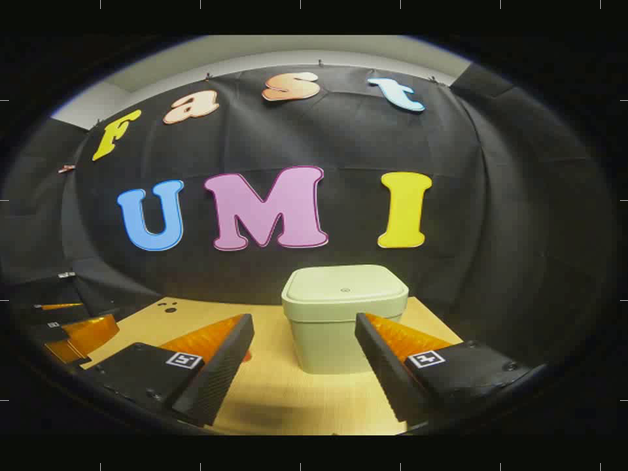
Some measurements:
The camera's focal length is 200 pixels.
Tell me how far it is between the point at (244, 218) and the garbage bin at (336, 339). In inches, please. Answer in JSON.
{"result_in": 18.2}
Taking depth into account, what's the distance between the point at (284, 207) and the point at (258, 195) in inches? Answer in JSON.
{"result_in": 3.4}
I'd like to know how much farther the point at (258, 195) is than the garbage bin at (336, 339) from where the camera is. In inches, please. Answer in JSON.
{"result_in": 10.7}
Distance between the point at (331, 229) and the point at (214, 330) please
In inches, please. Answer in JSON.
{"result_in": 20.7}
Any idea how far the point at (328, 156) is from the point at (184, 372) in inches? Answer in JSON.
{"result_in": 23.3}
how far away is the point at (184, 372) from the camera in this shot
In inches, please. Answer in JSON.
{"result_in": 1.8}
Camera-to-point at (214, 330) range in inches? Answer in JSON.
{"result_in": 4.0}
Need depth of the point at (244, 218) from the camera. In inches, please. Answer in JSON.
{"result_in": 22.8}
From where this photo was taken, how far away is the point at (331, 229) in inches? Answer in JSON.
{"result_in": 23.8}
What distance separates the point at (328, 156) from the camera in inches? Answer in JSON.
{"result_in": 20.9}
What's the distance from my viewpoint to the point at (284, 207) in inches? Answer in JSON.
{"result_in": 22.6}
